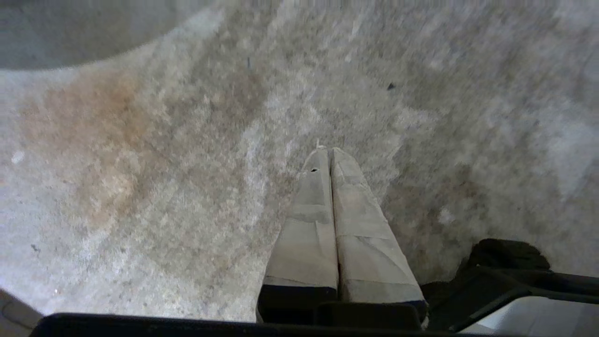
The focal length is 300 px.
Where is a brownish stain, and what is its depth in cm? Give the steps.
Pixel: (84, 124)
Edge pixels: (67, 84), (127, 208)
Size in the image = sqrt((127 - 67)^2 + (208 - 84)^2) = 138 px
Actual size: about 24.4 cm
Distance from the camera = focal length * actual size / size in the image = 300 * 24.4 / 138 = 53.0 cm
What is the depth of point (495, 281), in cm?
33.1
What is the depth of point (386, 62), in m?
0.52
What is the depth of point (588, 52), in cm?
51.0
